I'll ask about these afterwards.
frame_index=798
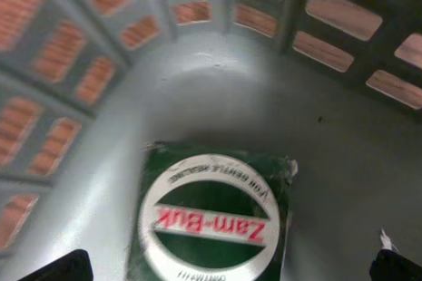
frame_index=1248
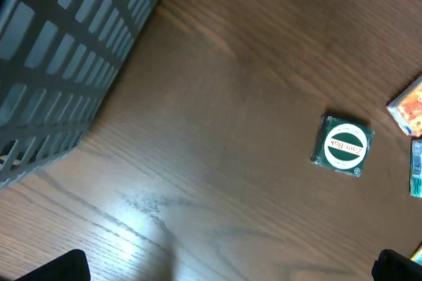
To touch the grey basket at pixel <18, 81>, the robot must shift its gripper eleven centimetres left, four centimetres up and eight centimetres forward.
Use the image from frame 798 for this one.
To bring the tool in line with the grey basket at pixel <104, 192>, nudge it left.
